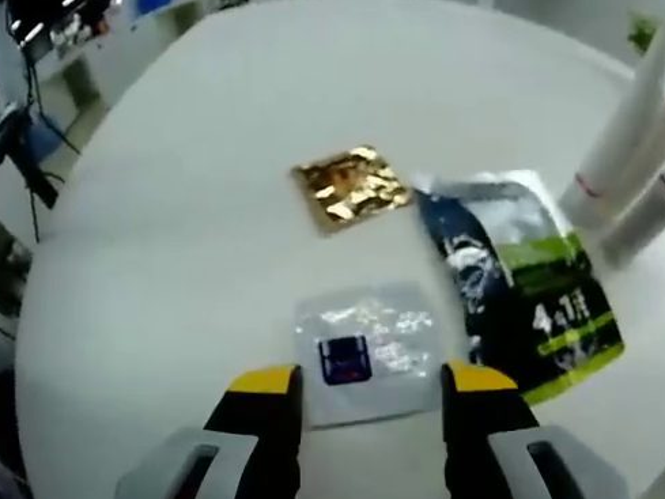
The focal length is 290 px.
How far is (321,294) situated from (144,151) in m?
0.238

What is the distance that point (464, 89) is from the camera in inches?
10.36

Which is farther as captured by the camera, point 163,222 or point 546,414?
point 163,222

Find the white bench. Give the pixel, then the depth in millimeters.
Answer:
(170, 208), 192 millimeters

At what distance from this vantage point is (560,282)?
0.451 ft

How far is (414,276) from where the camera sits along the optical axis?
15.3 centimetres

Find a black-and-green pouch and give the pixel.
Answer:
[520, 287]

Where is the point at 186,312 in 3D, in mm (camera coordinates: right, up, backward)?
(-85, -36, -150)

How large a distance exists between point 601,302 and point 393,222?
0.156 meters

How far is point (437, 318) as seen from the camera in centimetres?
13.9

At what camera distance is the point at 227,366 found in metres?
0.134

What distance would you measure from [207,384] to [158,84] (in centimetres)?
43.0

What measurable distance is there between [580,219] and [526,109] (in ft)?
0.550

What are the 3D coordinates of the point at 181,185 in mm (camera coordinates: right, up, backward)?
(-121, 49, -203)

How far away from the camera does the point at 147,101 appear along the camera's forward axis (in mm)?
303

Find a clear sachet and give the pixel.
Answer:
(362, 351)

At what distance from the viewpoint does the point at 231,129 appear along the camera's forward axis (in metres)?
0.236

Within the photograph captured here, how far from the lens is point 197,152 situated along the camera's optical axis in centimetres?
22.2

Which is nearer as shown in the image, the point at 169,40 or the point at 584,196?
the point at 584,196

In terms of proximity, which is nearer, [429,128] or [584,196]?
[584,196]

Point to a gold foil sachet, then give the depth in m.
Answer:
[352,188], 0.187 m
